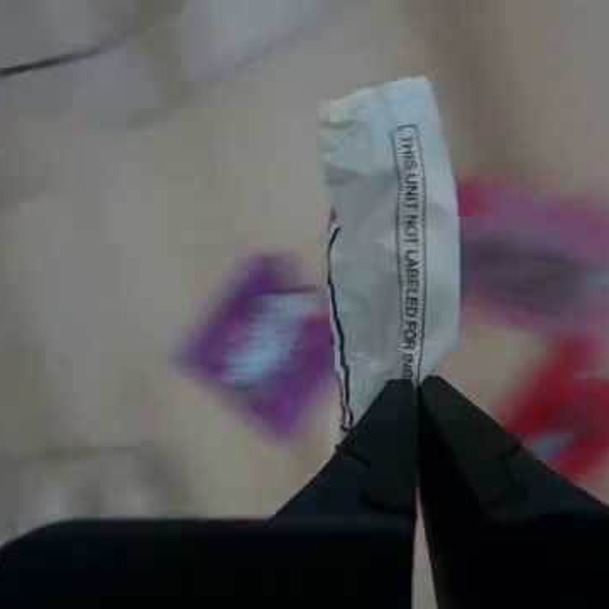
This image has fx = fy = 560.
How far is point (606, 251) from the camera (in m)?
0.25
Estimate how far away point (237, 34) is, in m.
0.27
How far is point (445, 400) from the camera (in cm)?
9.4
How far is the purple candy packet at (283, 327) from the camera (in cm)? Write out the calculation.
True span ≈ 7.0 cm
Endpoints: (233, 400), (312, 287)
Span in the image = √((312 - 233)² + (400 - 287)²) = 138 px
Depth = focal length × true span / span in the image = 560 × 7.0 / 138 = 28.4 cm
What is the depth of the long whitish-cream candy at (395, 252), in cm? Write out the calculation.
True span ≈ 2.5 cm
Endpoints: (329, 256), (457, 249)
Span in the image = √((457 - 329)² + (256 - 249)²) = 128 px
Depth = focal length × true span / span in the image = 560 × 2.5 / 128 = 10.9 cm
